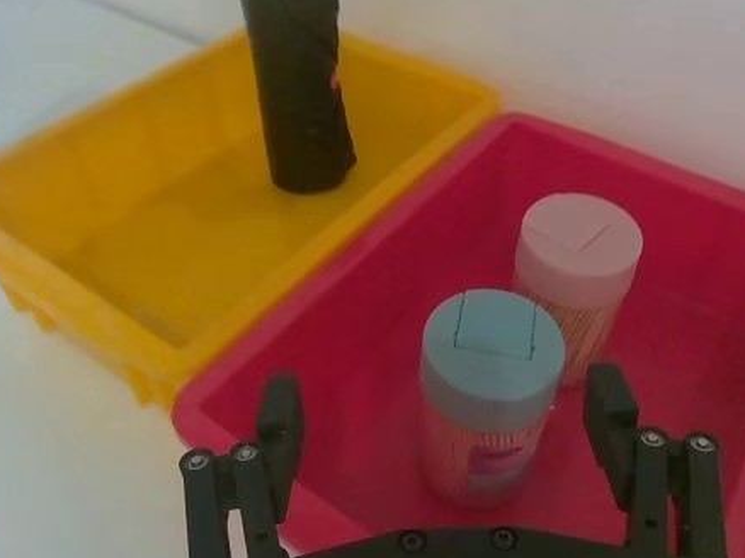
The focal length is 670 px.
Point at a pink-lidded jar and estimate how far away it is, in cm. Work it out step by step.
Location: (580, 244)
Opposite edges: (515, 269), (618, 304)
Span in the image = √((618 − 515)² + (304 − 269)²) = 109 px
Actual span ≈ 4.4 cm
Distance = focal length × actual span / span in the image = 670 × 4.4 / 109 = 27.0 cm
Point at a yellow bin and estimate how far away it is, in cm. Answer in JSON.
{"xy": [131, 223], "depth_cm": 39.4}
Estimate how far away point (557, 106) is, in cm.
41.2
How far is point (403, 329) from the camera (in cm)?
34.0
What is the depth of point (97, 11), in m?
0.58
